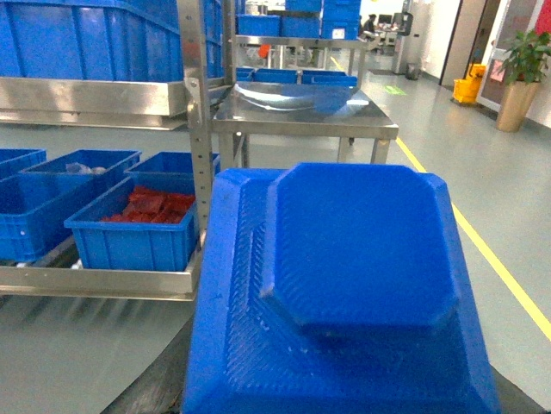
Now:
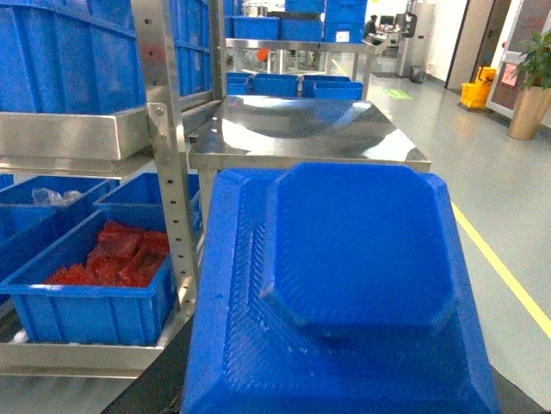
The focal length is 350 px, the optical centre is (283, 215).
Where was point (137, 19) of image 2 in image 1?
[180, 15]
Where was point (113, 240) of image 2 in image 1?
[142, 200]
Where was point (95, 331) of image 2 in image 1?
[136, 261]
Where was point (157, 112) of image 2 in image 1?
[192, 84]
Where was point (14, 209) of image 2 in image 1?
[58, 176]
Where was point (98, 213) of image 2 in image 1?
[128, 179]
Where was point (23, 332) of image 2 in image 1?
[79, 262]
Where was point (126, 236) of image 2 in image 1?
[153, 197]
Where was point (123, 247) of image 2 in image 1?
[151, 204]
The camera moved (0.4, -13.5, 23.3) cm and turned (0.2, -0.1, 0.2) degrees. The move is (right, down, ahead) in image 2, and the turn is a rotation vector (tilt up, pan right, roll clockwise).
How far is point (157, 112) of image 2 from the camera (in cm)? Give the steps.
Match in image 1: (192, 84)
Lens distortion: small
Corrected for the turn = (192, 84) rotated by (-0.2, 0.1, -0.2) degrees = (192, 86)
Parallax in x = 192 − 157 = 35 px
Pixels from centre = 192 − 283 = -91 px
Depth = (focal length × move right − pixels from centre × move ahead) / parallax = (350 × 0.4 − (-91) × 23.3) / 35 = (140 − (-2120.3)) / 35 = 2260.3 / 35 = 64.6 cm
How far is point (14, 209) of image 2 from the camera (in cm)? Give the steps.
Match in image 1: (58, 176)
Lens distortion: small
Corrected for the turn = (58, 176) rotated by (-0.2, 0.1, -0.2) degrees = (59, 178)
Parallax in x = 59 − 14 = 45 px
Pixels from centre = 59 − 283 = -224 px
Depth = (focal length × move right − pixels from centre × move ahead) / parallax = (350 × 0.4 − (-224) × 23.3) / 45 = (140 − (-5219.2)) / 45 = 5359.2 / 45 = 119.1 cm
